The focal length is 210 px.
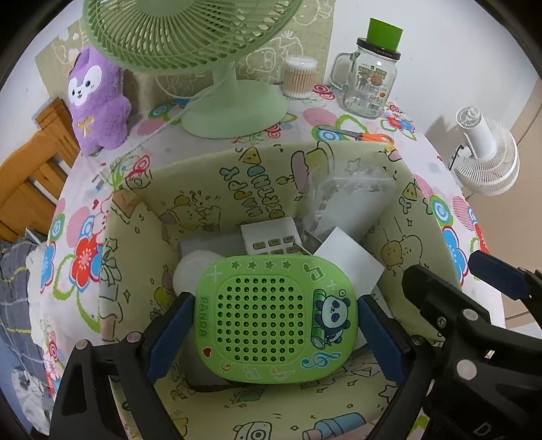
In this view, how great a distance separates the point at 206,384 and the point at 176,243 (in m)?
0.127

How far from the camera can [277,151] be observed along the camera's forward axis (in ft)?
0.385

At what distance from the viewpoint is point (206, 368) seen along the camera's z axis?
0.140 m

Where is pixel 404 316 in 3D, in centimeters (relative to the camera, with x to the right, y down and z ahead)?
(10.0, 6.1, 12.7)

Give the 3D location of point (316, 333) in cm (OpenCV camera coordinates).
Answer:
(2.2, 5.1, 10.0)

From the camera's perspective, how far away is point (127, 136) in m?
0.274

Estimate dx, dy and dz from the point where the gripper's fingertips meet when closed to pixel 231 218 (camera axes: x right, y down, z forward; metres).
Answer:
(-0.033, -0.049, 0.031)

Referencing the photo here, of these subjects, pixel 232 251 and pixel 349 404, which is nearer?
pixel 349 404

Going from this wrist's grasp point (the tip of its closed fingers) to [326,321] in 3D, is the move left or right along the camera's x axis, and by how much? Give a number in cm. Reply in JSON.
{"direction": "right", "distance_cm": 2.8}

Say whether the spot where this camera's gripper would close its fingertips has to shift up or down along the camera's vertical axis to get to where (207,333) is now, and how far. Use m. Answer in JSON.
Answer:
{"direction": "down", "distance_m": 0.018}

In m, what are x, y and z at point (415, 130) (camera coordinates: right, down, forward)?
(0.282, -0.213, 0.303)

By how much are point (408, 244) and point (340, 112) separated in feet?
0.932

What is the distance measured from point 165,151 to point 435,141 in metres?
0.868

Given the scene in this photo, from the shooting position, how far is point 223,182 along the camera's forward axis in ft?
0.411

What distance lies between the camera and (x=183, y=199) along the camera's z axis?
0.128 m

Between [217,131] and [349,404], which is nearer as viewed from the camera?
[349,404]

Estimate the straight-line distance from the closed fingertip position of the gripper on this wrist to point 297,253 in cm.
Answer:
4.0

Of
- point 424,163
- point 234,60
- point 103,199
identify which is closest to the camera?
point 234,60

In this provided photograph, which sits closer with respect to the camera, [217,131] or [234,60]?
[234,60]

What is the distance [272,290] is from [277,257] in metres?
0.019

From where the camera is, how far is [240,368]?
9.3cm

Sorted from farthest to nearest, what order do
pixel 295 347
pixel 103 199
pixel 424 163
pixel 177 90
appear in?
pixel 177 90, pixel 424 163, pixel 103 199, pixel 295 347

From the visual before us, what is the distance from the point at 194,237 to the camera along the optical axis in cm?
17.5

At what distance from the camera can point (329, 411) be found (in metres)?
0.067

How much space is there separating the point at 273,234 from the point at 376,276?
0.083 meters

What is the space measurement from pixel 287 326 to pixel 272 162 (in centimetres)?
9.6

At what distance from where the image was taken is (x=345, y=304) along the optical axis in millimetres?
105
